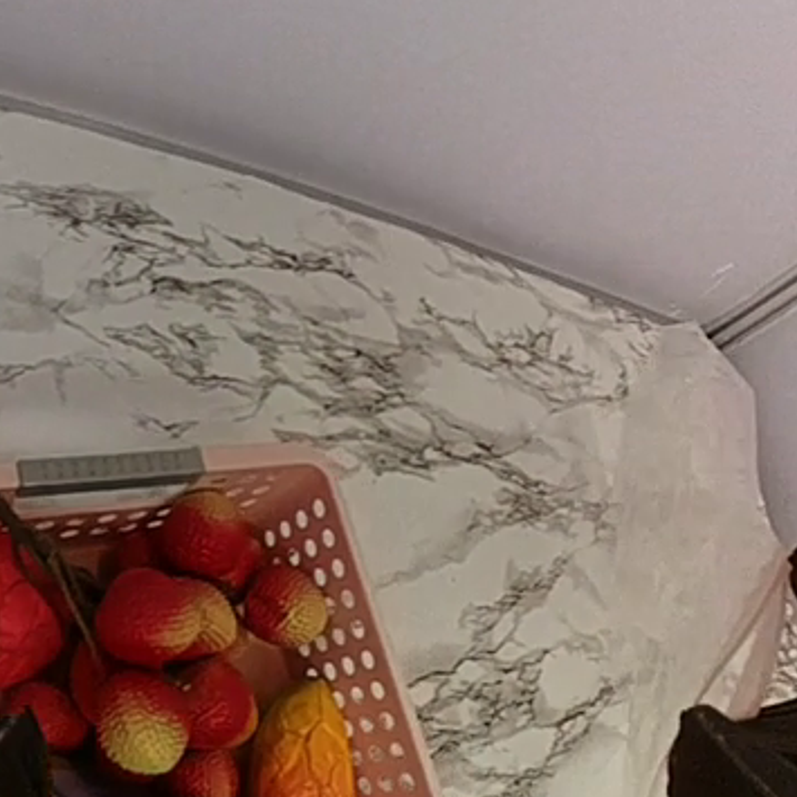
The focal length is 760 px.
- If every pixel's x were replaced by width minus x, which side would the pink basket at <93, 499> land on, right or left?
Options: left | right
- right
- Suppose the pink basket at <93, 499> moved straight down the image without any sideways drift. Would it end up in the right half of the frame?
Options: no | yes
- no
